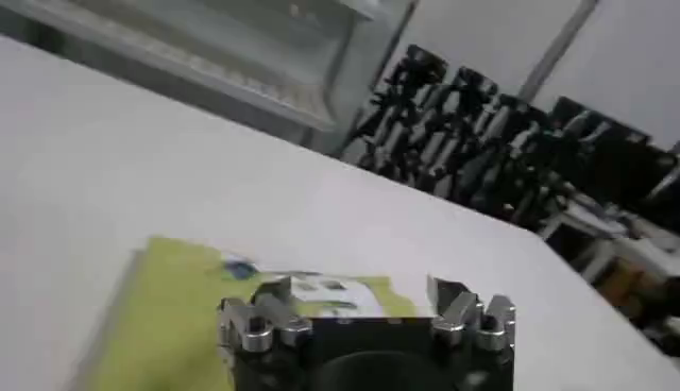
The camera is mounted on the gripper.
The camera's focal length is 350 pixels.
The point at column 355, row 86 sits 1.11 meters from the camera.
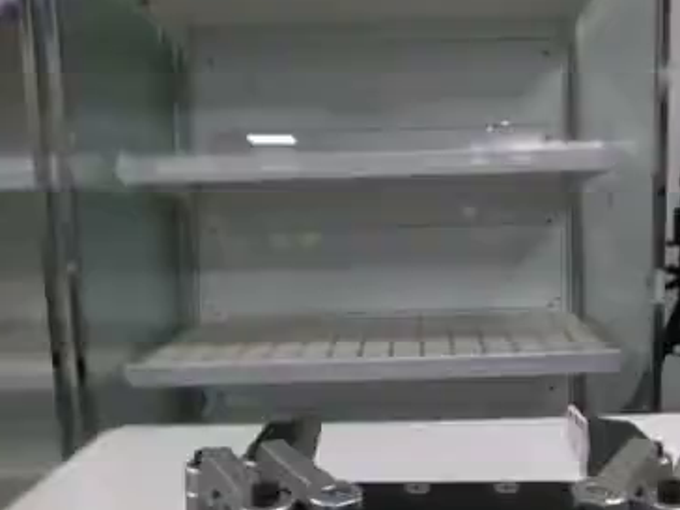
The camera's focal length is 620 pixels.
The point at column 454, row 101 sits 1.46 meters from the camera.
